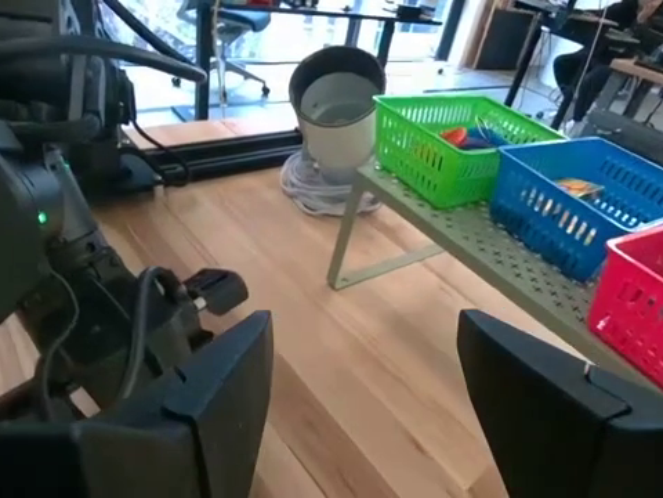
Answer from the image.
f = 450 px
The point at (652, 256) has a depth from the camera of two hundred eighty-one millimetres.
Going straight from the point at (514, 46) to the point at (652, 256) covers five thousand eighty-one millimetres.
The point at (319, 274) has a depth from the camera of four hundred ninety millimetres.
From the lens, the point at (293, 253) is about five hundred twelve millimetres away.
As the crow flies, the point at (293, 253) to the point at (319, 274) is forty-four millimetres.
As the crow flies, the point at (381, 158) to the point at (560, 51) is three thousand nine hundred twenty-five millimetres.
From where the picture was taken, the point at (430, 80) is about four thousand one hundred seventy-one millimetres away.
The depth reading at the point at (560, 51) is three thousand five hundred fifty-two millimetres.
